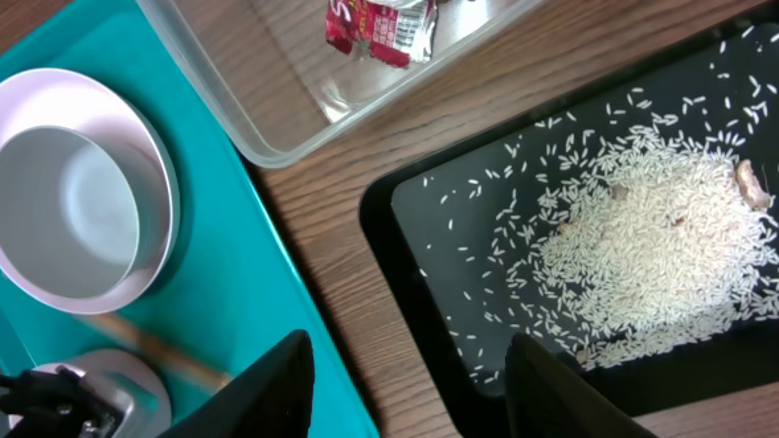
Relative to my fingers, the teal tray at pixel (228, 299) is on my left.
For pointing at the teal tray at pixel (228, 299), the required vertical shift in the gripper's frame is down.
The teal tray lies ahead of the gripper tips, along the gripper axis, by 197 millimeters.
